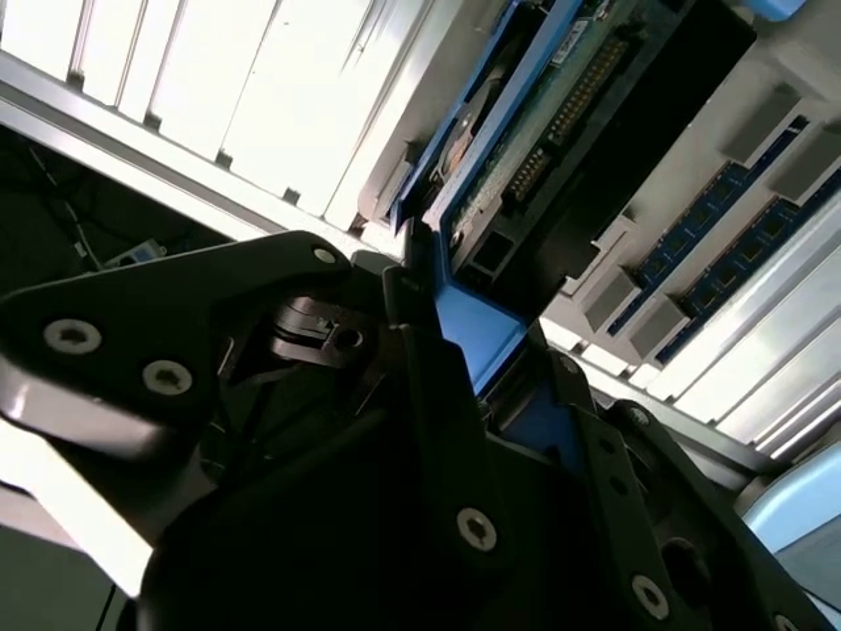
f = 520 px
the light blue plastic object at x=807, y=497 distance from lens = 35 centimetres.
